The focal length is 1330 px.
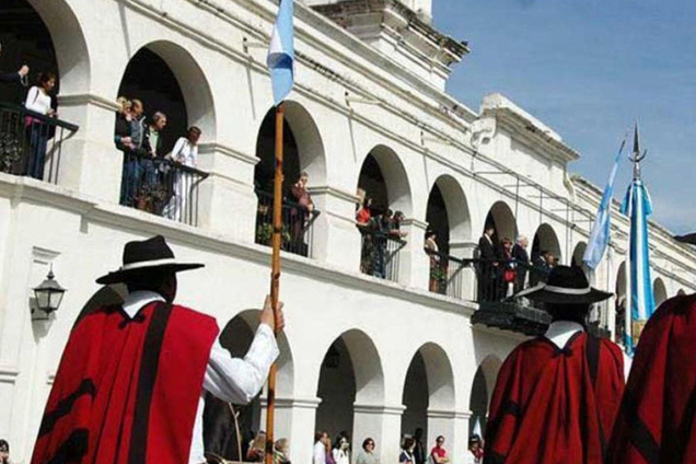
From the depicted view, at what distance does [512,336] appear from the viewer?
2776 cm

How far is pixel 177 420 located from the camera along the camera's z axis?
5.21m

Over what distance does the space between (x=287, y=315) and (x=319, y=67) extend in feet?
13.6

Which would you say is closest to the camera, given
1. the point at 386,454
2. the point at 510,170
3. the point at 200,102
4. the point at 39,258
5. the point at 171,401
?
the point at 171,401

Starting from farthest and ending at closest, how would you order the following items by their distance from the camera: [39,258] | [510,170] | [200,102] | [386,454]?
1. [510,170]
2. [386,454]
3. [200,102]
4. [39,258]

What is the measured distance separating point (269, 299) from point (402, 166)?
18418mm

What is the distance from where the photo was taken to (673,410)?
480 cm

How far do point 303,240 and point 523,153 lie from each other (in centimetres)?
960

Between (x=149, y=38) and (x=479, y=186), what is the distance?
10.8 m

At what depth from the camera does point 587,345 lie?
6866mm

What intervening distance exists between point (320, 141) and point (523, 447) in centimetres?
1529

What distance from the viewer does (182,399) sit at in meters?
5.22

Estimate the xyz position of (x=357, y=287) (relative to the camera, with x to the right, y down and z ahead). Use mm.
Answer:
(157, 930, 22347)

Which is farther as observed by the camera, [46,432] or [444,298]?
[444,298]

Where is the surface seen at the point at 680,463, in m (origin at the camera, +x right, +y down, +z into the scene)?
(1.19, 0.83, 4.72)

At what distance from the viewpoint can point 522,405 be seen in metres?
6.83

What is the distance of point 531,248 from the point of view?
30068mm

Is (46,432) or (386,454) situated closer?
(46,432)

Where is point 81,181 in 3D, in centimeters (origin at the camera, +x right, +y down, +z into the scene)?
(-330, -63, 1650)

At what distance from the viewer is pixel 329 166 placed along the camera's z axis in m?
21.9

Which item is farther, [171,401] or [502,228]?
[502,228]

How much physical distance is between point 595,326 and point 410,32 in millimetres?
7751

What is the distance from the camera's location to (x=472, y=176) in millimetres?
26689
